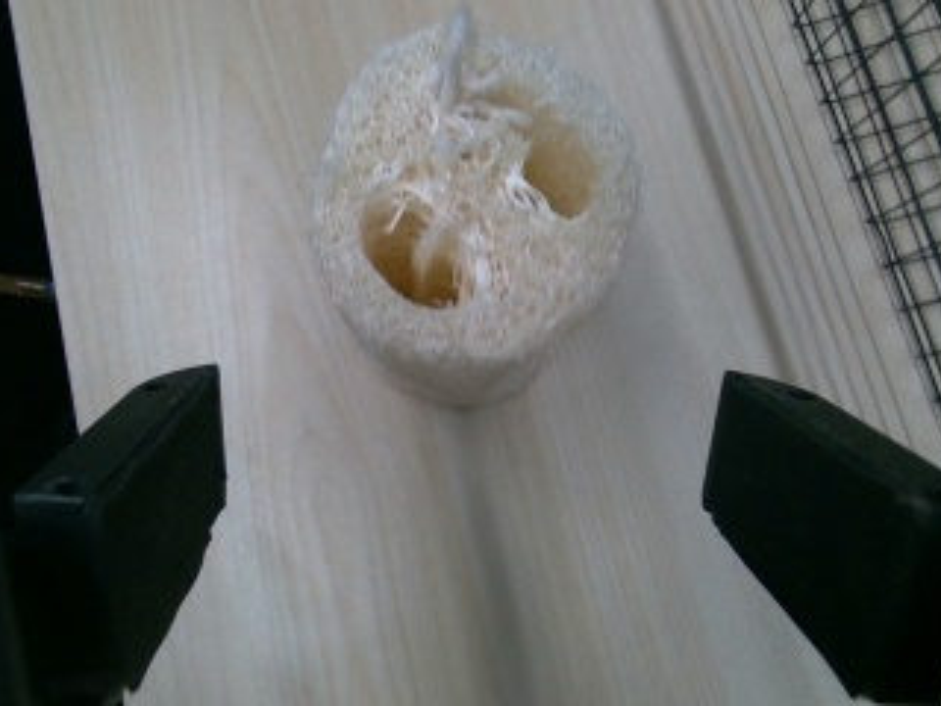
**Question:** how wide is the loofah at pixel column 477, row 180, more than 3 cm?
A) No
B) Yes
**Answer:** B) Yes

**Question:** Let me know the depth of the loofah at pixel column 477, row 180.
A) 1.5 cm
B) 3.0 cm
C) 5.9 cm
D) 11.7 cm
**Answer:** D) 11.7 cm

